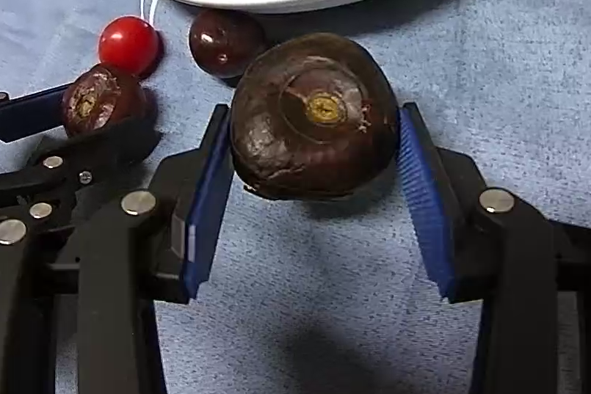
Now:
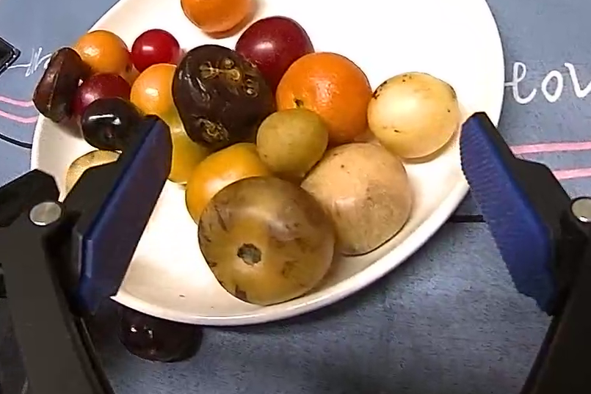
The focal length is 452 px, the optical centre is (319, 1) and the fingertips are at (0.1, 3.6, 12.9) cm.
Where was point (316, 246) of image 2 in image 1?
out of view
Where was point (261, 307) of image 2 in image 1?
out of view
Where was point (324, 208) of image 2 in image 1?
out of view
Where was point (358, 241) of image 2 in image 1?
out of view
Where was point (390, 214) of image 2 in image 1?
out of view
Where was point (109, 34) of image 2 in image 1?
out of view
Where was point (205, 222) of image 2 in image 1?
out of view
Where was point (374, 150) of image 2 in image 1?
out of view
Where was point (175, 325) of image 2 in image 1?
[248, 25]
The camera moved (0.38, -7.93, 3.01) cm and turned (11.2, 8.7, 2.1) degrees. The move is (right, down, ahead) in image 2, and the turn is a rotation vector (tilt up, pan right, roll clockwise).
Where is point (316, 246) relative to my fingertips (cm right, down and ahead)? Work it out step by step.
Match in image 1: out of view, so can't triangulate
Depth by eye ≈ 12.5 cm
Right of the camera ≈ -0.1 cm
Down from the camera ≈ 7.6 cm
Offset = (right, down, depth) - fingertips = (-0.1, 7.6, 12.5) - (0.1, 3.6, 12.9) = (-0.2, 4.0, -0.4) cm
Between the fingers? no
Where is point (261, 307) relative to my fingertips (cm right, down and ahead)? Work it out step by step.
Match in image 1: out of view, so can't triangulate
Depth by eye ≈ 12.6 cm
Right of the camera ≈ -2.0 cm
Down from the camera ≈ 10.3 cm
Offset = (right, down, depth) - fingertips = (-2.0, 10.3, 12.6) - (0.1, 3.6, 12.9) = (-2.1, 6.7, -0.3) cm
Between the fingers? no
